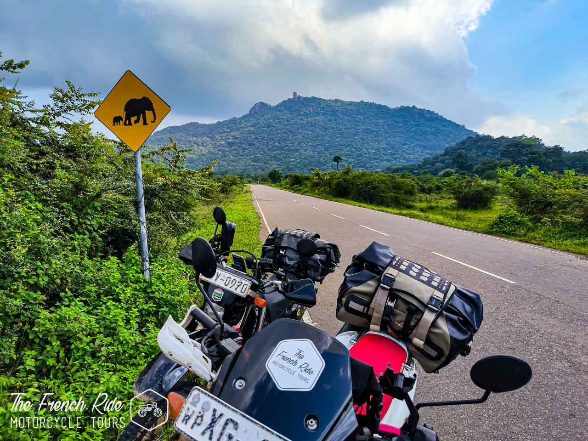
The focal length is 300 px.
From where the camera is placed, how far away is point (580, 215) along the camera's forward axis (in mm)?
10188

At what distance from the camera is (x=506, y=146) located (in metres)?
71.2

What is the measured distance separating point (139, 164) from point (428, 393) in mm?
3693

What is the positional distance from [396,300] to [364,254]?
1.34 feet

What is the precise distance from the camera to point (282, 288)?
2.20m

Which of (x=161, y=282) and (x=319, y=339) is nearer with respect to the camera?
(x=319, y=339)

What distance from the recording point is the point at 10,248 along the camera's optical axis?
2.28 m

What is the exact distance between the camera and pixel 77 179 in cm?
348

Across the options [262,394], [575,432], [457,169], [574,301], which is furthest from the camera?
[457,169]

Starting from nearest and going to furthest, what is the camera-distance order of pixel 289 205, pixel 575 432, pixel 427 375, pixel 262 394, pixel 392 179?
1. pixel 262 394
2. pixel 575 432
3. pixel 427 375
4. pixel 289 205
5. pixel 392 179

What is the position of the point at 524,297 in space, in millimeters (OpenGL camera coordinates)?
(3579, -1200, -4621)

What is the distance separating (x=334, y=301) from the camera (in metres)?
4.45

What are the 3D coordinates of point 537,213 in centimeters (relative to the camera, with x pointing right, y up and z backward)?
(948, 26, -1162)

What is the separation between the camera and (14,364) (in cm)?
200

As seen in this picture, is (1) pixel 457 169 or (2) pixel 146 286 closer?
(2) pixel 146 286

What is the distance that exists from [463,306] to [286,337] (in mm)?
1313

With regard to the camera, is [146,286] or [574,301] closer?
[146,286]

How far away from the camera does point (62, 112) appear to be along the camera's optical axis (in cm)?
492

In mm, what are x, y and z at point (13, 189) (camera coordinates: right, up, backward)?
(-2841, 318, -3014)

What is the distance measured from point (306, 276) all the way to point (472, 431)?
1.74 metres

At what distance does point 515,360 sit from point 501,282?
5161 mm

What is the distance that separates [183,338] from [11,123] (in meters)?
5.13

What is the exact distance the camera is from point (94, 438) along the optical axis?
170 cm
